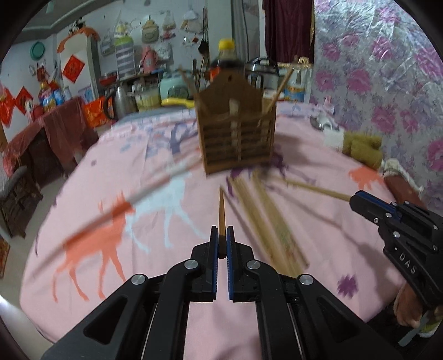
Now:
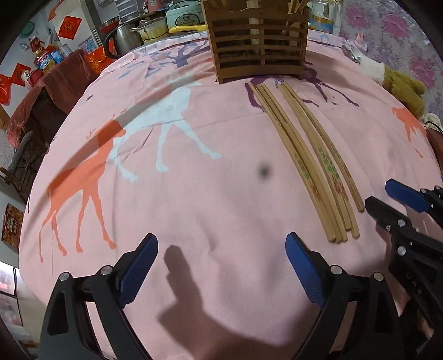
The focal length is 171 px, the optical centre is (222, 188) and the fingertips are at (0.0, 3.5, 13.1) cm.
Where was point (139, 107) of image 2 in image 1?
[144, 191]
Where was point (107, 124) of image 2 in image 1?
[119, 203]
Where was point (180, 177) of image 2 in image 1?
[183, 251]
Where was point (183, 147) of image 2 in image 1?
[183, 230]
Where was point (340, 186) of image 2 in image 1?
[290, 252]
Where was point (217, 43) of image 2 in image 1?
[205, 144]
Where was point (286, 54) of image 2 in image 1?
[257, 149]
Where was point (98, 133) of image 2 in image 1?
[113, 209]
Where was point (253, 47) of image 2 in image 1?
[232, 146]
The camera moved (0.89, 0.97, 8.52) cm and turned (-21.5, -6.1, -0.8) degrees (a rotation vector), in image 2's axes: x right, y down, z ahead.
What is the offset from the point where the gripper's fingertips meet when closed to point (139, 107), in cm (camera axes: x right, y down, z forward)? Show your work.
In image 1: (144, 191)
Lens distortion: too large to triangulate
Estimated depth ≈ 20.6 cm
Right of the camera ≈ -12.1 cm
Down from the camera ≈ -11.8 cm
Offset = (right, down, depth) - fingertips = (-12.1, -11.8, 20.6) - (0.0, 3.5, 13.1) = (-12.1, -15.3, 7.5) cm
Between the fingers? no
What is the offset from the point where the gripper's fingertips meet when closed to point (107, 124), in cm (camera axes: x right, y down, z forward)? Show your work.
In image 1: (119, 203)
Lens distortion: too large to triangulate
Estimated depth ≈ 19.0 cm
Right of the camera ≈ -16.4 cm
Down from the camera ≈ -9.1 cm
Offset = (right, down, depth) - fingertips = (-16.4, -9.1, 19.0) - (0.0, 3.5, 13.1) = (-16.4, -12.6, 5.9) cm
Between the fingers? no
